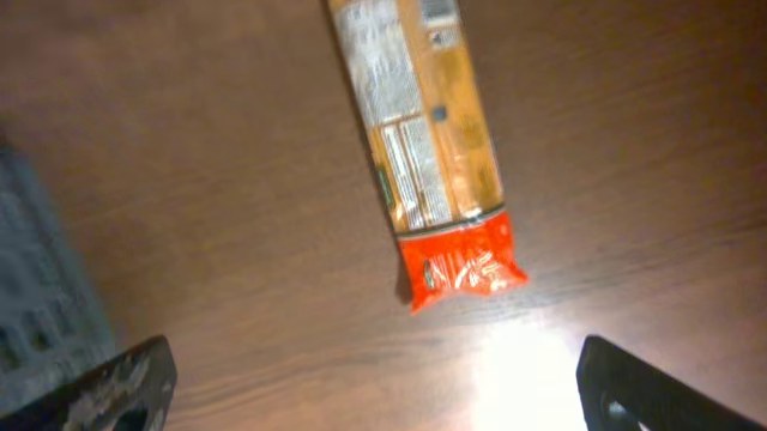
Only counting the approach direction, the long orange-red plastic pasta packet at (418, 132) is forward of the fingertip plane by 188 millimetres.
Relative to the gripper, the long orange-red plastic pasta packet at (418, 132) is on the right.
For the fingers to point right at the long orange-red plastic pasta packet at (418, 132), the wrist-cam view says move up.
